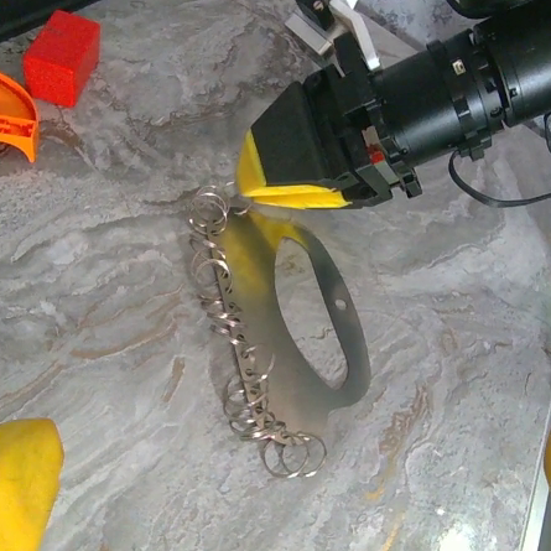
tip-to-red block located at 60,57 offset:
Left: 15.0 cm / up: 5.9 cm / forward: 25.5 cm.
